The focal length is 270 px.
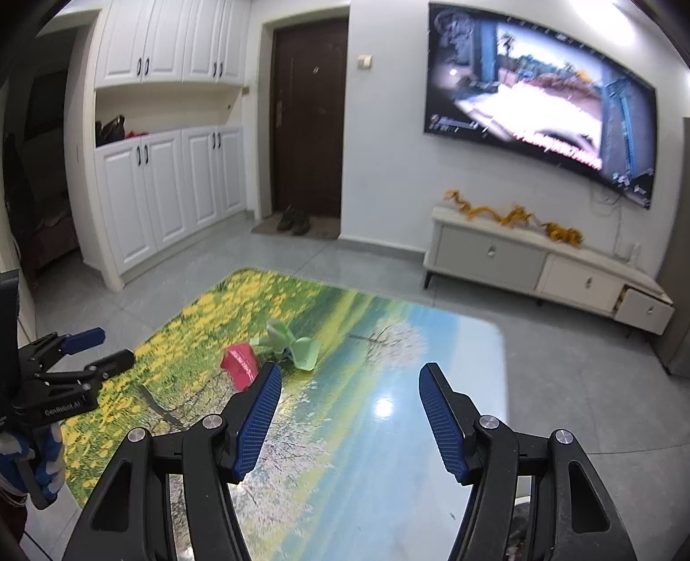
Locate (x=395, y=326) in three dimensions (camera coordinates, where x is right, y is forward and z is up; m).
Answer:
(0.084, 0.450, -0.077)

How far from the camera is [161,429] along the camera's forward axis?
251 millimetres

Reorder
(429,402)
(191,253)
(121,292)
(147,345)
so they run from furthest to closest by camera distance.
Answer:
(191,253) → (121,292) → (147,345) → (429,402)

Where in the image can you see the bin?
[519,521]

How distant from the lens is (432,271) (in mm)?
1403

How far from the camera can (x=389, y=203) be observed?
1.62 m

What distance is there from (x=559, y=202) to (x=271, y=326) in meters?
1.65

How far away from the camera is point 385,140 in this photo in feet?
4.72

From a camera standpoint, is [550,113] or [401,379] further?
[550,113]

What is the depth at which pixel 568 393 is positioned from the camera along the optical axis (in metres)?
0.77

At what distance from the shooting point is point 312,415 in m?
0.30

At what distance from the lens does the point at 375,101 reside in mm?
1344

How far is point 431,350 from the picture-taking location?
0.40 meters

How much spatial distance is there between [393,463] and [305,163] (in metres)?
2.47

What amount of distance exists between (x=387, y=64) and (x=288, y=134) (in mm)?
1295

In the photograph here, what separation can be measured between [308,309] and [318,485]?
31.2cm

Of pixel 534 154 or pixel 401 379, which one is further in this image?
pixel 534 154

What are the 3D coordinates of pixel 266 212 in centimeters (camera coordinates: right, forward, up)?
(-77.5, 256.4, 67.0)
